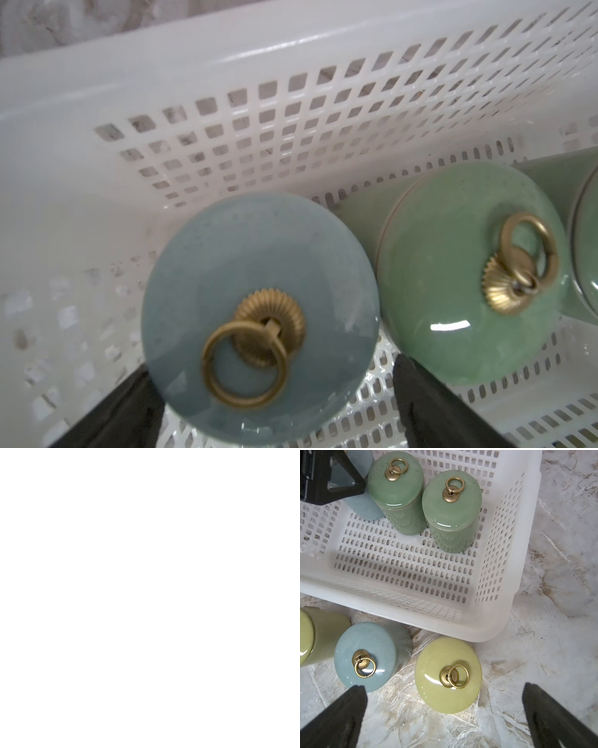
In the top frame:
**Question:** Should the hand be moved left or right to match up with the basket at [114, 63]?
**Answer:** Left

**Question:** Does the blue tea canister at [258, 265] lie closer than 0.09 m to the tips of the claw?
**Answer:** Yes

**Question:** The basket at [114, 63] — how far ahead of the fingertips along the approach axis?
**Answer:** Approximately 13 mm

